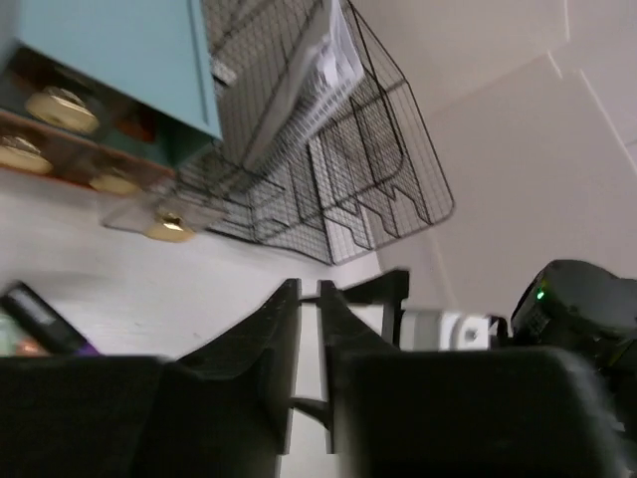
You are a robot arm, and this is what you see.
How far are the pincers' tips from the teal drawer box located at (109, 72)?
Around 23.8 centimeters, I'd say.
